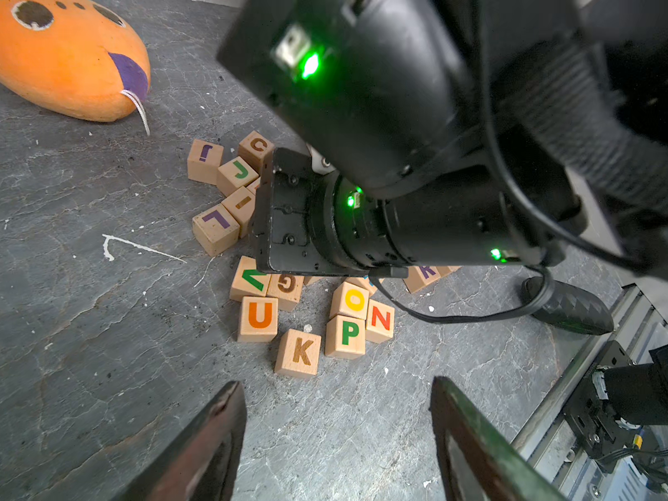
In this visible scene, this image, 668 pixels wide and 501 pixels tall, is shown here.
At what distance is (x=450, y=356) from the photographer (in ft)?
1.073

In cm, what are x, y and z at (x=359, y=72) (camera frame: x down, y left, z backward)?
(-3.6, -0.6, -5.9)

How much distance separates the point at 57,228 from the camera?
0.765ft

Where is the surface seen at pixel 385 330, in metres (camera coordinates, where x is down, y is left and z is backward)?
(0.073, -0.051, -0.276)

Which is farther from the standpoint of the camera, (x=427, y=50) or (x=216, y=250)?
(x=216, y=250)

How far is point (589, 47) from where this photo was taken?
0.183 feet

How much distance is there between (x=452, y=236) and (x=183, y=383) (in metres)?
0.224

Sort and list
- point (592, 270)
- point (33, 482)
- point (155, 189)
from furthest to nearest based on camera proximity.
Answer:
point (592, 270) → point (155, 189) → point (33, 482)

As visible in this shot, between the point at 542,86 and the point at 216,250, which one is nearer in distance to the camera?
the point at 542,86

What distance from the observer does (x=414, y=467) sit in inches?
10.29

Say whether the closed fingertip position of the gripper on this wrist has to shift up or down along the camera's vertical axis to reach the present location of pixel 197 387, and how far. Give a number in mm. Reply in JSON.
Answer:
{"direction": "down", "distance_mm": 53}

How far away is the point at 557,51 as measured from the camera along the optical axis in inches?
2.28

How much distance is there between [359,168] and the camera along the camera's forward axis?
8.1cm

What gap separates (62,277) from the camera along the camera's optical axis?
222 millimetres

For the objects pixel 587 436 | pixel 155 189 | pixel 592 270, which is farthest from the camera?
pixel 592 270

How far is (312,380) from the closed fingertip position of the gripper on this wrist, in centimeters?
17.5

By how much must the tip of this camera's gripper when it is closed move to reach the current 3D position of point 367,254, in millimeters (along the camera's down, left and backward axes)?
(-45, -15, -43)

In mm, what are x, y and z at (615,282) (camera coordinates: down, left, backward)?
(58, -552, -544)

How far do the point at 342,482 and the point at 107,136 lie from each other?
37.2 centimetres

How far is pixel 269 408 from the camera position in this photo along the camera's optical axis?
0.237 meters

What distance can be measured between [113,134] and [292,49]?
323 millimetres

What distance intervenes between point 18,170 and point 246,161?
18.8 centimetres

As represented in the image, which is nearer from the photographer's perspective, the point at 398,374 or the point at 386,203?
the point at 386,203

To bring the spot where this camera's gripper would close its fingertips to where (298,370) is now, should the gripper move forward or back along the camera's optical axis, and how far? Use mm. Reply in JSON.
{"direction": "forward", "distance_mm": 132}

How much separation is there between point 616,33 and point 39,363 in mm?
335

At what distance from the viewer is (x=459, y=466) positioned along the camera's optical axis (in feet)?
0.236

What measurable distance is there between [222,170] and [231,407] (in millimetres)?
242
